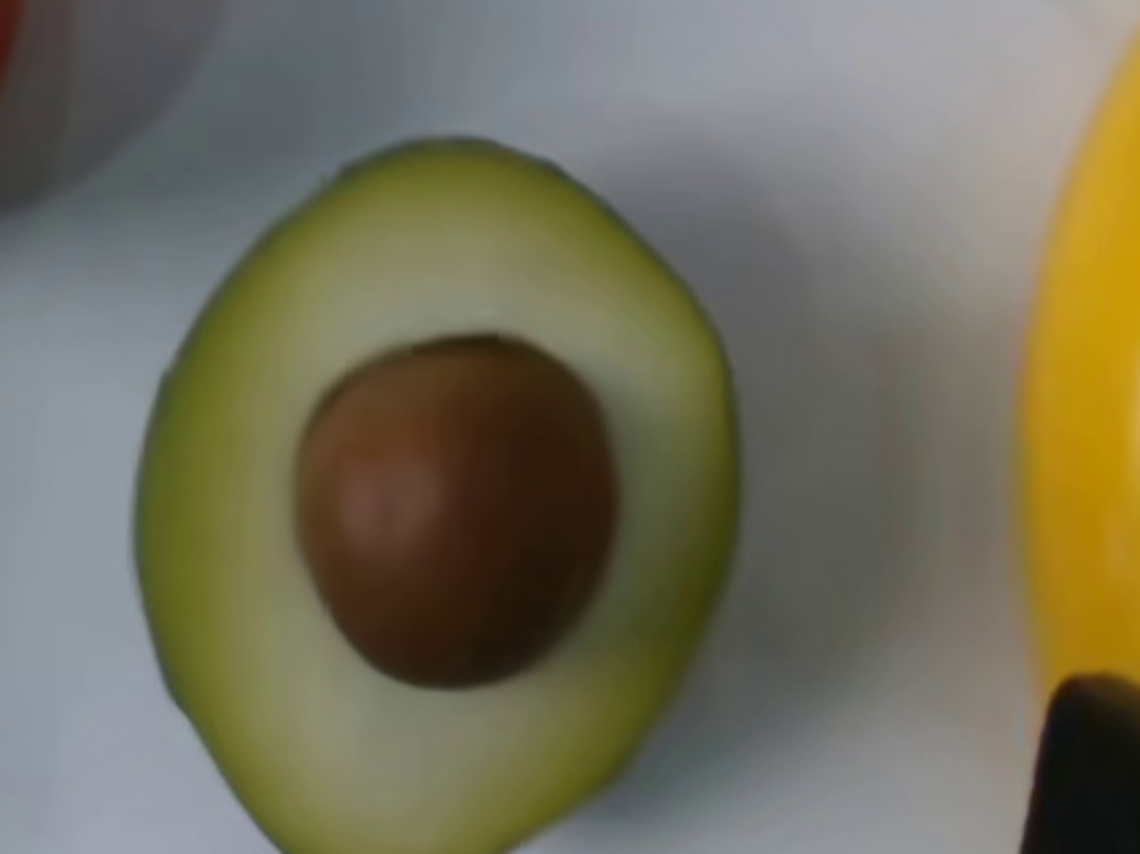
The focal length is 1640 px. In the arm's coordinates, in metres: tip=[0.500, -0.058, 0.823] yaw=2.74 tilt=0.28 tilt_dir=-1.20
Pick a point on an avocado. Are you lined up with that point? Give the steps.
Avocado: at (448, 529)
Where the gripper would land: (431, 533)
Offset right in the picture ≈ 0.002 m
Offset up in the picture ≈ 0.001 m
Picture right, in the arm's axes = (cos(yaw), sin(yaw)) = (cos(2.74), sin(2.74)) = (-0.920, 0.391)
Picture up, in the arm's axes = (-sin(yaw), cos(yaw)) = (-0.391, -0.920)
Move = offset right × picture right + offset up × picture up = 0.002 × (-0.920, 0.391) + 0.001 × (-0.391, -0.920) = (-0.002, 0.000) m
Target = tip + move = (0.500, -0.058) + (-0.002, 0.000) = (0.498, -0.058) m
Length of the move = √((-0.002)² + 0.000²) = 0.002 m
Lined up (within 0.02 m)? 0.002 < 0.02, so yes
